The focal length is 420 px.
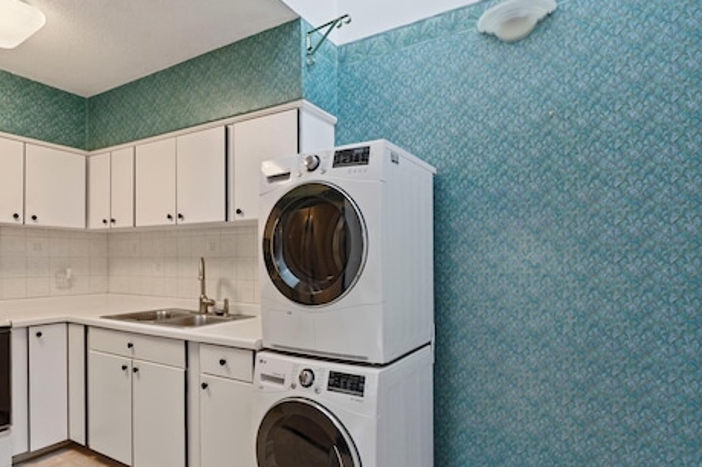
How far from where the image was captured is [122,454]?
2.34 metres

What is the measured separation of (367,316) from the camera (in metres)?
1.59

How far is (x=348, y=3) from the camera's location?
2.63m

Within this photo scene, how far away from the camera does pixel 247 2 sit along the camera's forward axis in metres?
2.22

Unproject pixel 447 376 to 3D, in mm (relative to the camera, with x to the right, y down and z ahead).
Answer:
(497, 742, 2158)

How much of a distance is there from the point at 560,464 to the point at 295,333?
4.44 feet

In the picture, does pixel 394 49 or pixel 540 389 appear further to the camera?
pixel 394 49

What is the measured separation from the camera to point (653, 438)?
1.74 meters

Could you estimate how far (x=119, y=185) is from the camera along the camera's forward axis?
302 centimetres

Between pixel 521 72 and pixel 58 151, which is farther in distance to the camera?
pixel 58 151

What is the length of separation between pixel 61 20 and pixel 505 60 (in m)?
2.39

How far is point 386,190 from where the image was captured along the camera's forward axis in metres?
1.65

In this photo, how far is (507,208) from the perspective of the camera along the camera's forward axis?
6.83 feet

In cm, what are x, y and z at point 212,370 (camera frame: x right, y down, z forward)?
(-68, 67, 199)

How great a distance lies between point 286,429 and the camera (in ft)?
5.48

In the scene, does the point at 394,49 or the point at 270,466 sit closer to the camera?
the point at 270,466

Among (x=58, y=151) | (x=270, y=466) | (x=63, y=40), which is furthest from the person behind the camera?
(x=58, y=151)

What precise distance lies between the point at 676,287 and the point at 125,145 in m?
3.32

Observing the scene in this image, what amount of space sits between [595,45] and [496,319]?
1.30 metres

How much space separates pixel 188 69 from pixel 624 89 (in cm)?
248

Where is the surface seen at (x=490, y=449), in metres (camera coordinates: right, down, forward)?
(0.68, 1.07, 2.05)

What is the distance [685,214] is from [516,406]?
3.55 feet

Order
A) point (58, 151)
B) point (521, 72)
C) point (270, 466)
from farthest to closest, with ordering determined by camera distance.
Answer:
1. point (58, 151)
2. point (521, 72)
3. point (270, 466)
